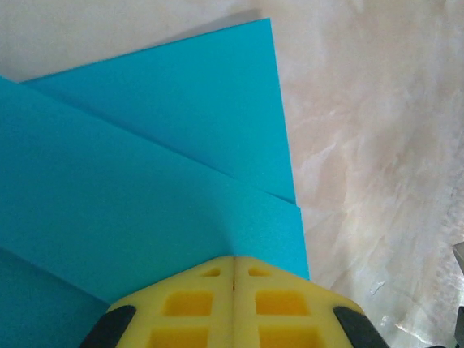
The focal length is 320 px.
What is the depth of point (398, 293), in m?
0.201
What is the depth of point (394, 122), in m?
0.151
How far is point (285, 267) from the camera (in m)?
0.105
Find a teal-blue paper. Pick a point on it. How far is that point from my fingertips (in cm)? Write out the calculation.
Where the fingertips would meet: pixel (233, 272), depth: about 9.4 cm
Teal-blue paper: pixel (110, 212), depth: about 6.5 cm
Forward = object depth - fingertip depth = 6.5 - 9.4 = -2.9 cm
Right of the fingertips: about -2.5 cm
Down from the fingertips: about -2.3 cm
Straight-line distance = sqrt(forward^2 + right^2 + down^2) = sqrt((-2.9)^2 + (-2.5)^2 + (-2.3)^2) = 4.5 cm
